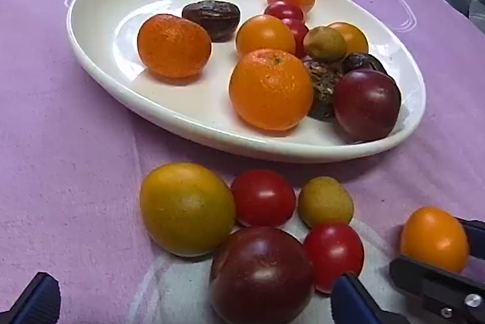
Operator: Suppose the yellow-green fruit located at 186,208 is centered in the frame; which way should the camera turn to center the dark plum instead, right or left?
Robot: Right.
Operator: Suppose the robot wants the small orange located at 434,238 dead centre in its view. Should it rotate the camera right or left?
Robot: Right.
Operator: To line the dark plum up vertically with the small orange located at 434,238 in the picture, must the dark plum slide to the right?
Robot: Yes.
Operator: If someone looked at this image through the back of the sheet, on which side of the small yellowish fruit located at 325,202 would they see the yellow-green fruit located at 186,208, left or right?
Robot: Right.
